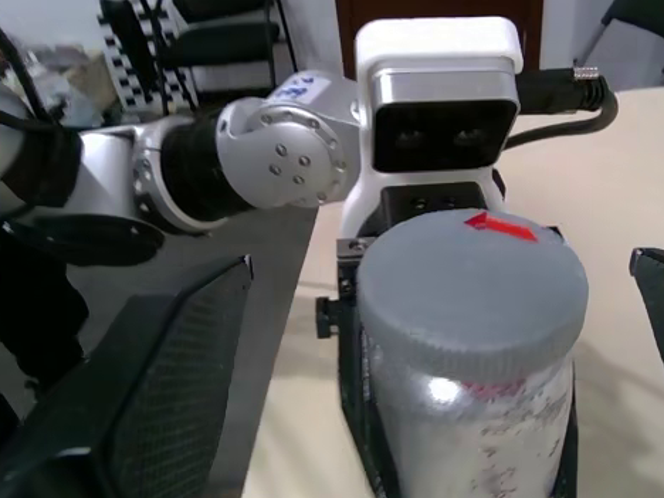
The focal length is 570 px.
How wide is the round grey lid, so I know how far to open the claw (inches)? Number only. 1.8
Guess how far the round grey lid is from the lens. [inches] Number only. 4.5
